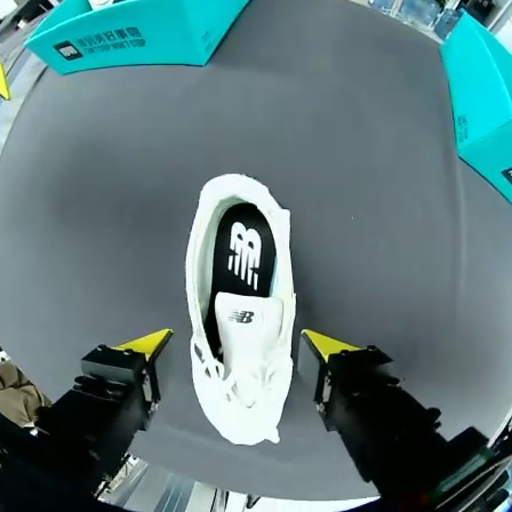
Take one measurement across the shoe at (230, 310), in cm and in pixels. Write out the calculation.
True size ≈ 8.1 cm
Edges: (190, 313), (295, 306)
Size in pixels = √((295 - 190)² + (313 - 306)²) = 105 px
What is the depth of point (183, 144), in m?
0.273
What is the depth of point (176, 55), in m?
0.257
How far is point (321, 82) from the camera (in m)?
0.256
